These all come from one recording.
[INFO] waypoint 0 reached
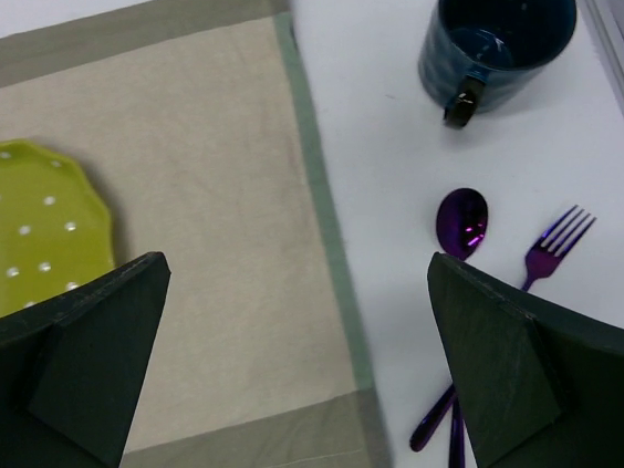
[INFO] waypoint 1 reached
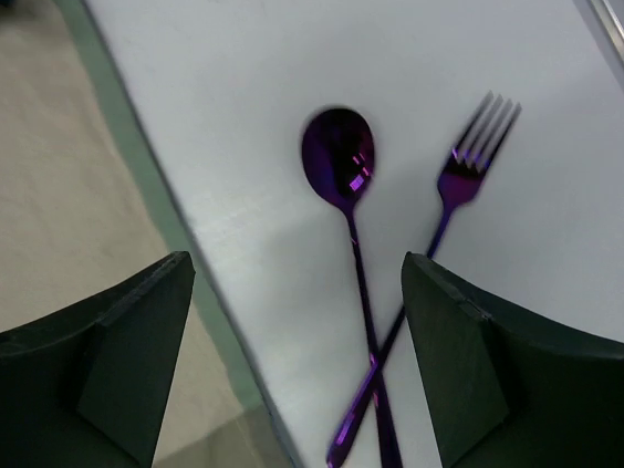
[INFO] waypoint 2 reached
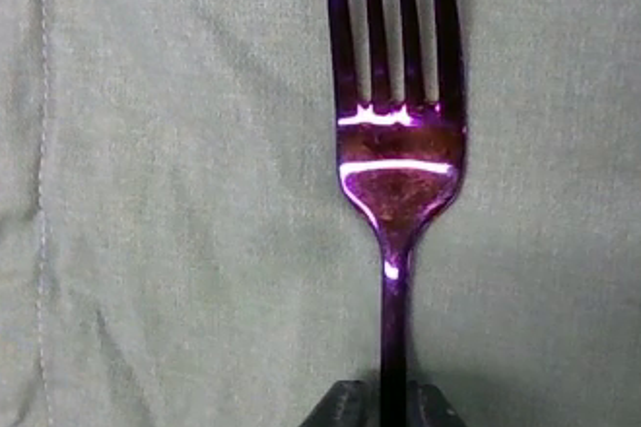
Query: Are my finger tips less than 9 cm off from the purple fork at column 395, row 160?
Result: Yes
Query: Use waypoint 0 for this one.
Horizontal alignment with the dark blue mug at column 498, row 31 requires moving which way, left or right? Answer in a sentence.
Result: The side of the gripper that the dark blue mug at column 498, row 31 is on is the right.
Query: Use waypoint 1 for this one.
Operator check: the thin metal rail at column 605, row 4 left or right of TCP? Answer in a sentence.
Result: Relative to the end effector, the thin metal rail at column 605, row 4 falls on the right.
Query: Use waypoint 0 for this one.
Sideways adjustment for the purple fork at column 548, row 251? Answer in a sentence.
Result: For the fingers to line up with the purple fork at column 548, row 251, the hand should shift 19 cm right.
